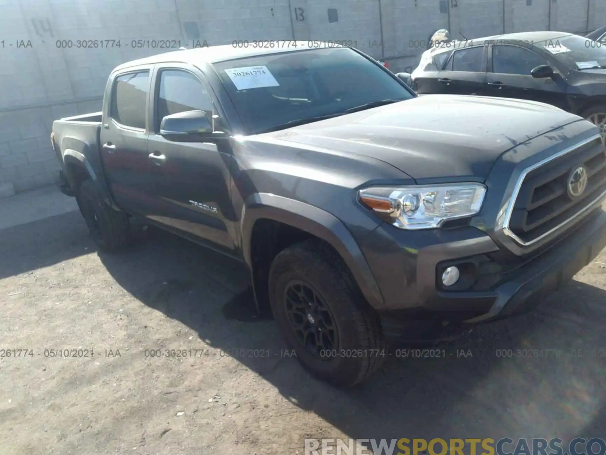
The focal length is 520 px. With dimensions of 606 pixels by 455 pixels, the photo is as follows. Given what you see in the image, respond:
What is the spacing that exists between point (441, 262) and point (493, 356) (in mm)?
1169

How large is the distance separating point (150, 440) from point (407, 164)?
2.02 metres

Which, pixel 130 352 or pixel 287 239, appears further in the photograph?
pixel 130 352

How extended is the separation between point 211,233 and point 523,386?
2219 millimetres

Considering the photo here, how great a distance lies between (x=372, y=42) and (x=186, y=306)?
11694 mm

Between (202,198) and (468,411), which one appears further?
(202,198)

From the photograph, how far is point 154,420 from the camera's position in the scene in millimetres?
3016

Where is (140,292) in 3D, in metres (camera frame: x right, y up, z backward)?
(-1.45, -0.58, -4.66)

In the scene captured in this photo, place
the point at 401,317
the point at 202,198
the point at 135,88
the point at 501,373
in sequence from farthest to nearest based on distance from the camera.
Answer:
the point at 135,88 → the point at 202,198 → the point at 501,373 → the point at 401,317

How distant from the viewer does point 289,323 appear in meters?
3.14

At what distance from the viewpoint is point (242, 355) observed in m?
3.52

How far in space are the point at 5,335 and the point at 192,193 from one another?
205cm

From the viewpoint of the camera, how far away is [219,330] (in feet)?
12.7

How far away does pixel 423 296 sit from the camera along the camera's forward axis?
2.35 m

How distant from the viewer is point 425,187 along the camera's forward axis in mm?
2354

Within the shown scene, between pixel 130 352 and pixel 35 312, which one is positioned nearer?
pixel 130 352

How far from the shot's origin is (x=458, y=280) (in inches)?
93.2

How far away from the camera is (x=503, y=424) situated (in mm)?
2619

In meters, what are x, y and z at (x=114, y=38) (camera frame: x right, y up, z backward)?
(-3.46, 3.48, -9.60)

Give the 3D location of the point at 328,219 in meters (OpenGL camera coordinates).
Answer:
(0.12, 0.04, -2.52)

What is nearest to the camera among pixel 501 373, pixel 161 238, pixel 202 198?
pixel 501 373

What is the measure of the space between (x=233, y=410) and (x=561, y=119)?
8.36ft

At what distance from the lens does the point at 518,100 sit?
3.55m
